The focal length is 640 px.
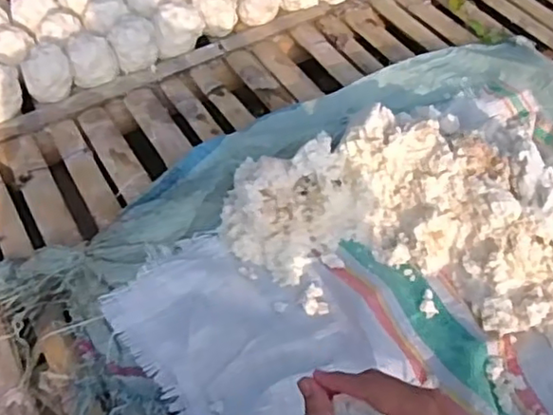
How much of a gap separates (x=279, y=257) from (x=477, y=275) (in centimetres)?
26.3

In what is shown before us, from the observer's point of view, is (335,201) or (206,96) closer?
(335,201)

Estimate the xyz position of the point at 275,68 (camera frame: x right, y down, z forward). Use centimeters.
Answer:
(0.1, -25.1, 113.9)

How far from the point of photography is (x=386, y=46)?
117.3 centimetres

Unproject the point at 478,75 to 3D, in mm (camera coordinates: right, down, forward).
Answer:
(346, -226, 1051)

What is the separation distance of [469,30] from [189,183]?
24.51 inches

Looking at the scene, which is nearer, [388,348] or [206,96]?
[388,348]

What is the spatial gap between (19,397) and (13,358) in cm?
5.4

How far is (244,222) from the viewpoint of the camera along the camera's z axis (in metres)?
0.863

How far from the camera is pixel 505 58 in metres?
1.060

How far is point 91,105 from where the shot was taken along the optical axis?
1.096m

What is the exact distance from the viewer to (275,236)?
2.871 ft

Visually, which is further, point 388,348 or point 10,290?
point 10,290

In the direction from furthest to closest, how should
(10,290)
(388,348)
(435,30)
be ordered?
(435,30) > (10,290) > (388,348)

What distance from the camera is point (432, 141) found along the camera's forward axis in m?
0.852

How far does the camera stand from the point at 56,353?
0.808m

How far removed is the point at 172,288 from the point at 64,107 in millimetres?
436

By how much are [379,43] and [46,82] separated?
58.9 cm

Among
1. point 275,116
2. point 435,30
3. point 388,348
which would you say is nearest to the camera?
point 388,348

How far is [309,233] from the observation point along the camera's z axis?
896 millimetres

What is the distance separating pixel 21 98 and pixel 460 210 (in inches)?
28.76

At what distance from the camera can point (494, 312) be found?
76.7 centimetres

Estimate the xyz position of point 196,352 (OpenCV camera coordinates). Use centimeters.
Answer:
(-9.3, 17.2, 78.4)
